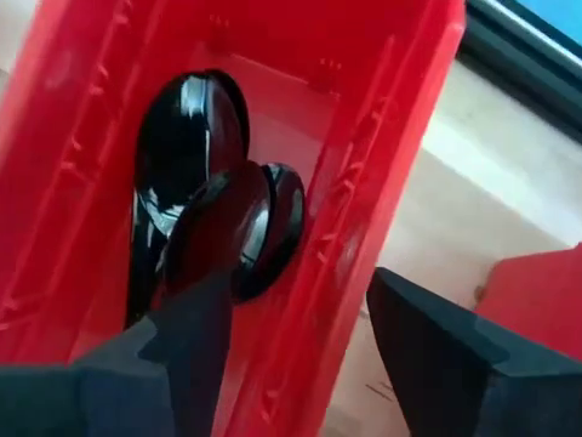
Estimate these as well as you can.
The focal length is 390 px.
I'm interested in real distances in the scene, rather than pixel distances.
Operator: Measure the spot at (557, 91) to the spot at (570, 304), straight line.
Robot: 0.117 m
Operator: Tell me whether the spot at (49, 234) is closer to the camera than the spot at (10, 18). (yes/no)
Robot: yes
Operator: Is the camera closer to the spot at (557, 91) than to the spot at (107, 52)? (yes/no)
Robot: no
Operator: Measure how far the spot at (107, 52) and the spot at (49, 234) are from each other.
Robot: 0.065 m
Operator: Say whether the spot at (570, 304) is located less than 0.07 m from the camera that shot this. (yes/no)
Robot: no
